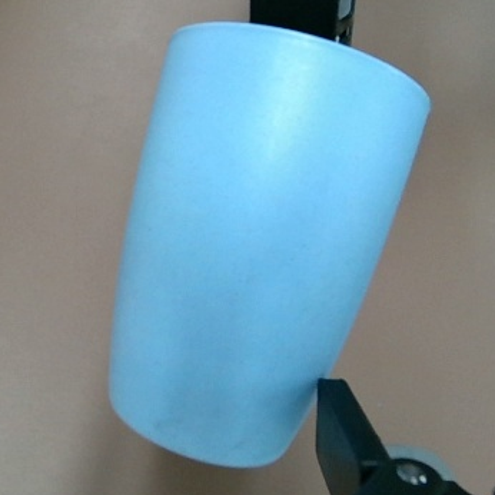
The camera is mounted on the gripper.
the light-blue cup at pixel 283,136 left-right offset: 3 centimeters right
